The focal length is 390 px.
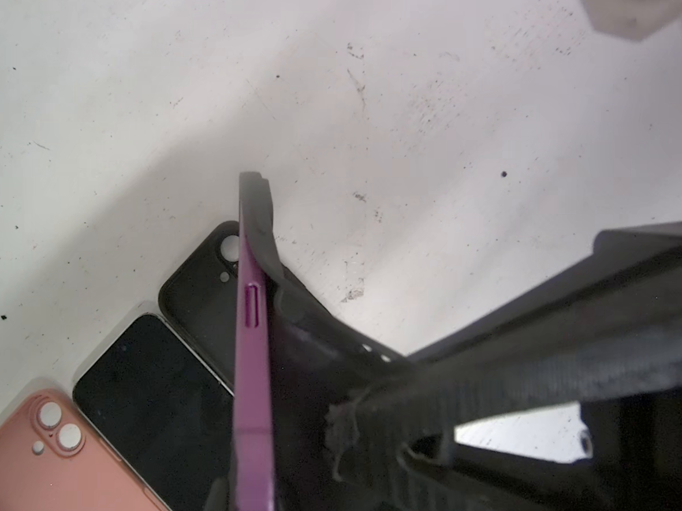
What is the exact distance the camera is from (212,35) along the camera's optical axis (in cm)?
27.4

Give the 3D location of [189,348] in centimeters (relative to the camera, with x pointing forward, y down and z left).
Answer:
(22.4, 5.3, 9.4)

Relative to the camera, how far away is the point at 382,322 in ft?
0.868

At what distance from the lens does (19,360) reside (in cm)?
20.3

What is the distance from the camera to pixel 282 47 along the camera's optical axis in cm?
28.4

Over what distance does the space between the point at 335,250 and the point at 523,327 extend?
0.606 feet

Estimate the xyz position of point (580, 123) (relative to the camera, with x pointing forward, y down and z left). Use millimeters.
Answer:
(325, -86, -162)

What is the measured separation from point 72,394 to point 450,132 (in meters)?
0.298

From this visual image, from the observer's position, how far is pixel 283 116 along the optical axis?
0.902 ft

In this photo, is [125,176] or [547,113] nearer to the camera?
[125,176]

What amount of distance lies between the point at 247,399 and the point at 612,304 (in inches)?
2.68

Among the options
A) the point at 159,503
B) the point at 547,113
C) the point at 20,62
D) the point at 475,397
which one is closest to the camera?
the point at 475,397

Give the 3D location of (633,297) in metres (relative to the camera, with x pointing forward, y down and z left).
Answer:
(0.080, 0.007, -0.049)

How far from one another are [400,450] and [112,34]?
0.309m

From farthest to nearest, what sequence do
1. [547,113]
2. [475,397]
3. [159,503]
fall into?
[547,113] > [159,503] > [475,397]

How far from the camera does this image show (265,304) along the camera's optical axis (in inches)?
3.88

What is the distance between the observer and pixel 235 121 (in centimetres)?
26.6

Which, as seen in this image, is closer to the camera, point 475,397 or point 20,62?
point 475,397

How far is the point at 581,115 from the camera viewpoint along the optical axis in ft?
1.072

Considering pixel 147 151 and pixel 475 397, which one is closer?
pixel 475 397

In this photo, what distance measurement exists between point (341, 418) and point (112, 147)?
244 millimetres

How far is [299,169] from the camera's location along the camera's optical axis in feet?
0.888

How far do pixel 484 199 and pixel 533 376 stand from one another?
0.773 ft
